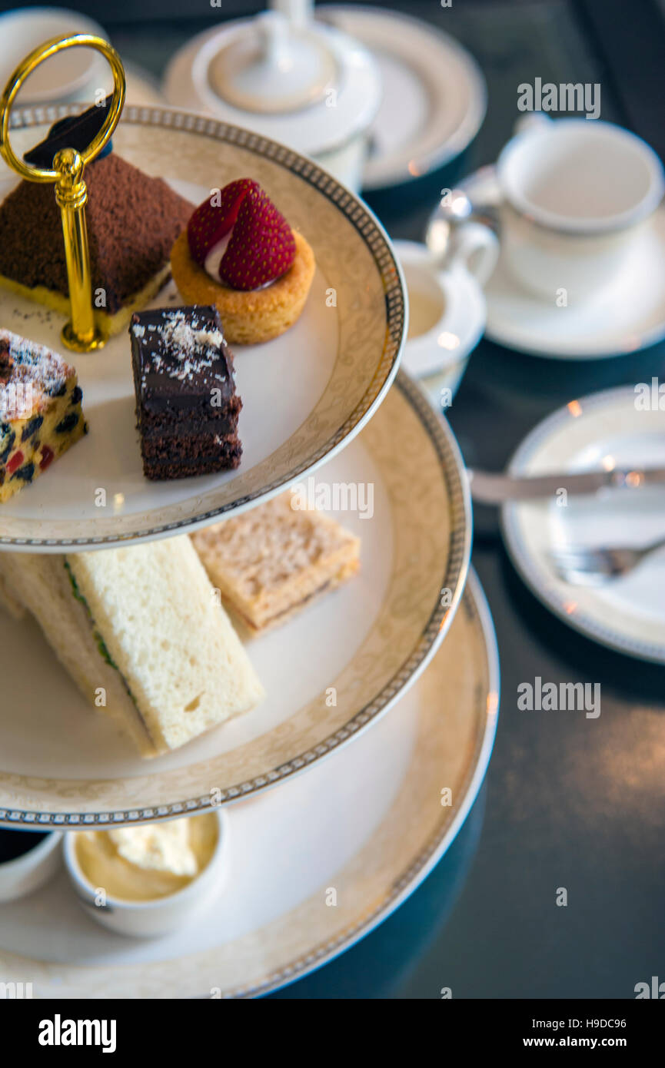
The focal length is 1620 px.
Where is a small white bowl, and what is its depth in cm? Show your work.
Position in the image: (155, 909)
Endpoints: (80, 903), (219, 883)
Apparent span = √((219 - 80)² + (903 - 883)²) = 140 px
Actual span ≈ 5.2 cm
Distance from the camera = focal length × actual span / apparent span = 1620 × 5.2 / 140 = 60.2 cm
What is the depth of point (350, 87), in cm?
78.1
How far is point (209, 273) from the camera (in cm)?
52.3
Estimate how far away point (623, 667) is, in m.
0.70
